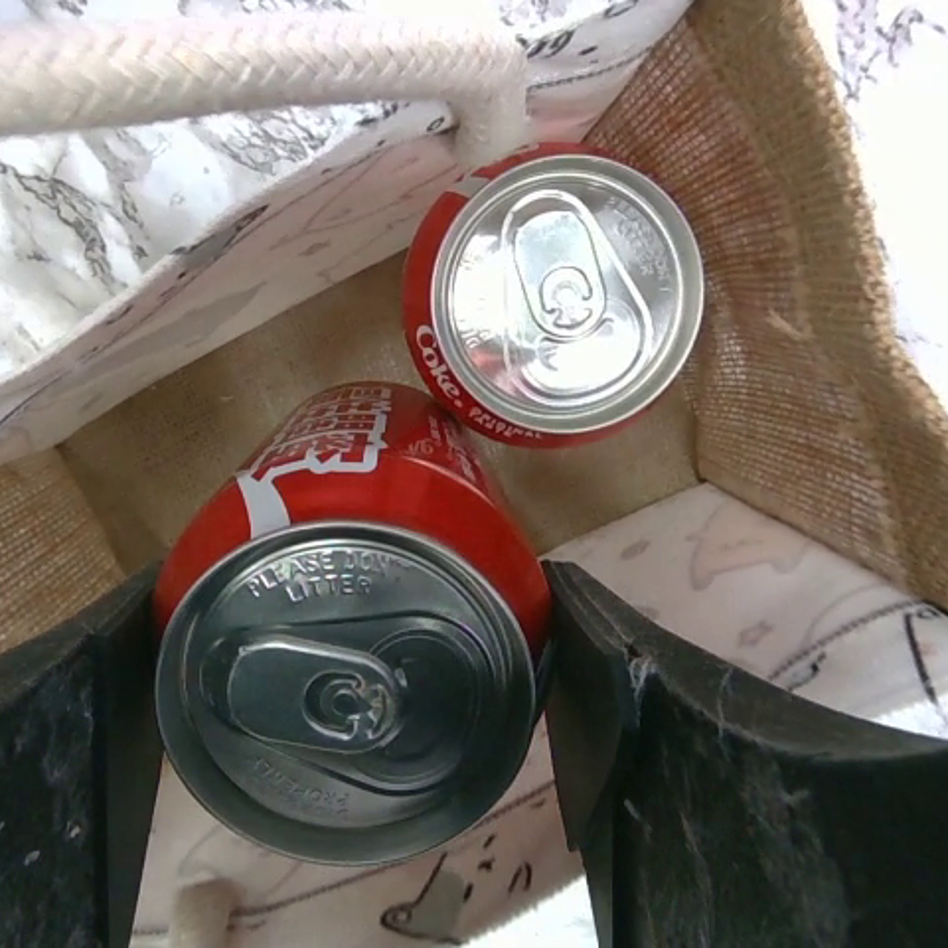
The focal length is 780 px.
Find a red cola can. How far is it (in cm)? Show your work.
Position in the image: (356, 597)
Endpoints: (203, 804), (499, 499)
Span in the image = sqrt((499 - 203)**2 + (804 - 499)**2) = 425 px
True span ~ 6.4 cm
Distance = focal length * true span / span in the image = 780 * 6.4 / 425 = 11.7 cm
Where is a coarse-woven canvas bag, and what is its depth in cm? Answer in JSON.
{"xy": [798, 409], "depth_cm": 17.4}
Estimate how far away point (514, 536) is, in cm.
12.1
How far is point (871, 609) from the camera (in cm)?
15.1
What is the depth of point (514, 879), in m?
0.141
